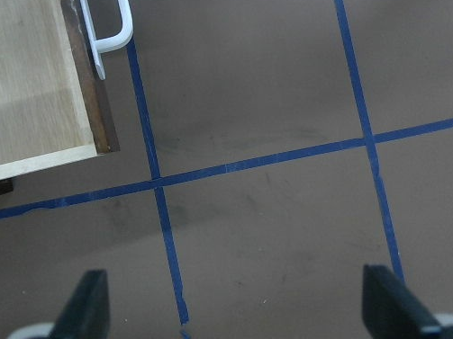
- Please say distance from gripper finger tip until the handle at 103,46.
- approx. 8.2 inches
